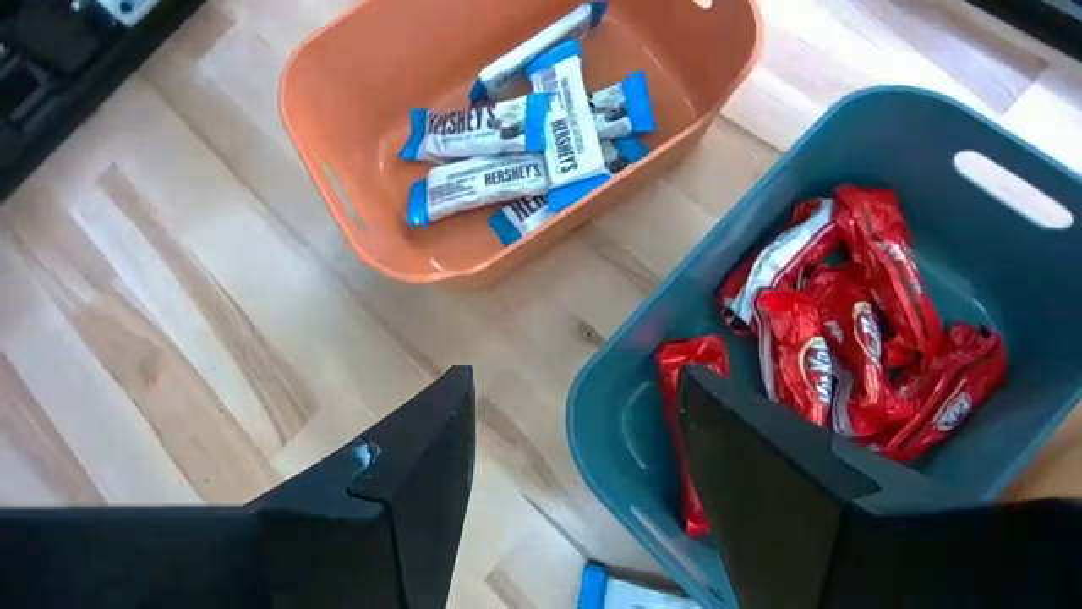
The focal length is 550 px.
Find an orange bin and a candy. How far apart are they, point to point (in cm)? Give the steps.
Orange bin: pixel (396, 60), depth ≈ 29.6 cm
Candy: pixel (482, 180), depth ≈ 29.6 cm
Difference across the image ≈ 8.0 cm
Depth difference = 29.6 - 29.6 = 0.0 cm
Straight-line distance = sqrt(difference across the image^2 + depth difference^2) = sqrt(8.0^2 + 0.0^2) = 8.0 cm
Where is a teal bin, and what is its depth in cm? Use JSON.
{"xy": [998, 261], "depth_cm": 24.0}
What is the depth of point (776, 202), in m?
0.24
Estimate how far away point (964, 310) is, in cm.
25.8
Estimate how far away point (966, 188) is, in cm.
23.0
